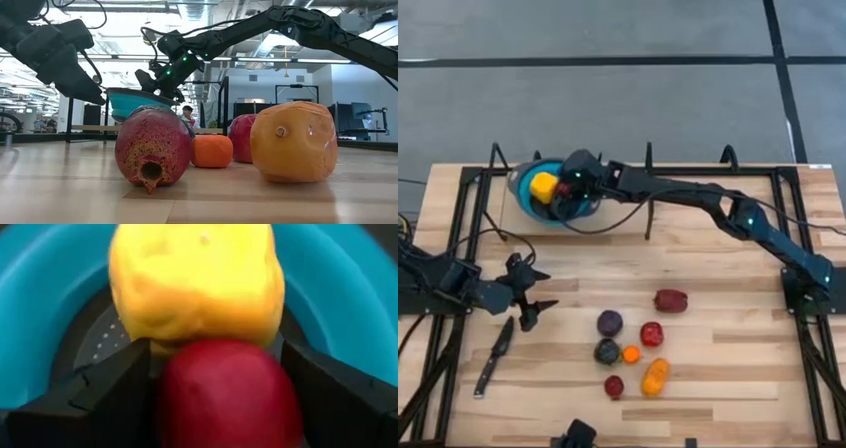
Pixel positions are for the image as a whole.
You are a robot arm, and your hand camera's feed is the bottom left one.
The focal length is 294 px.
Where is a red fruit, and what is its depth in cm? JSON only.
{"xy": [229, 400], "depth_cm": 8.1}
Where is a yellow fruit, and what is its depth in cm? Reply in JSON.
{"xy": [198, 262], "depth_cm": 9.7}
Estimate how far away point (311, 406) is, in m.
0.084
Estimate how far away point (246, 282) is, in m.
0.095
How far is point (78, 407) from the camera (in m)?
0.059
